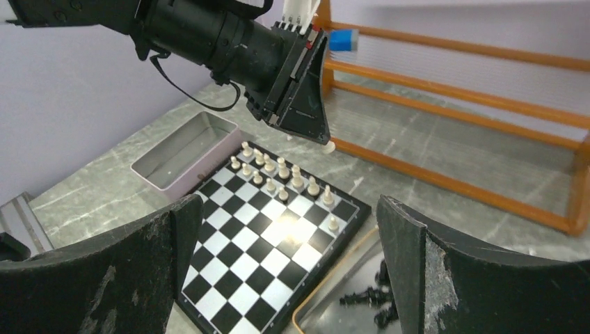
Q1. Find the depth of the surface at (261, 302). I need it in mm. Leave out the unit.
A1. 395

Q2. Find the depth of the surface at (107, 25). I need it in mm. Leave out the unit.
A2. 203

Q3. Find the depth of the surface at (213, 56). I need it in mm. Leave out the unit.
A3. 247

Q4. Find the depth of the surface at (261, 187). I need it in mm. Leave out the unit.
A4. 524

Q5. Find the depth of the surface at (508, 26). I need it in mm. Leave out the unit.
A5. 488

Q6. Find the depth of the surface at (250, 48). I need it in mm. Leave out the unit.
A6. 252

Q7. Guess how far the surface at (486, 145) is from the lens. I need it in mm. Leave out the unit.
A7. 540

